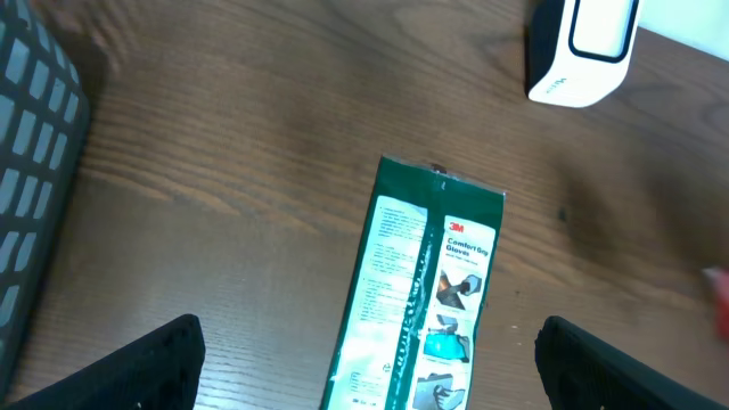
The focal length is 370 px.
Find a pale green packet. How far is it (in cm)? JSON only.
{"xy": [401, 368], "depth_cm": 33.8}
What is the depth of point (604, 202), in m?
0.43
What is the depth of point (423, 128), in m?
0.39
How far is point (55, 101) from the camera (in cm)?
25.5
